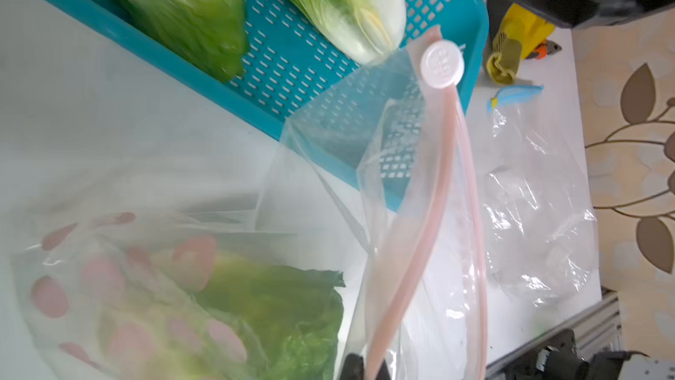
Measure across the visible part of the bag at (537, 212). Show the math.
Real size ≈ 36.9 cm
Edge pixels: (521, 85), (549, 302)
Apparent size = √((549 - 521)² + (302 - 85)²) = 219 px
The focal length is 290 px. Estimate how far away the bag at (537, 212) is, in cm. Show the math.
Distance = focal length · real size / apparent size = 290 · 36.9 / 219 = 48.9 cm
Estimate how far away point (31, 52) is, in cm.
22.5
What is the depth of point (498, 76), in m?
0.472
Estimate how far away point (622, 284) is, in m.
0.659
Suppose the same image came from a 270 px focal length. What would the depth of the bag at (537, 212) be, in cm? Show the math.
Distance = focal length · real size / apparent size = 270 · 36.9 / 219 = 45.5 cm
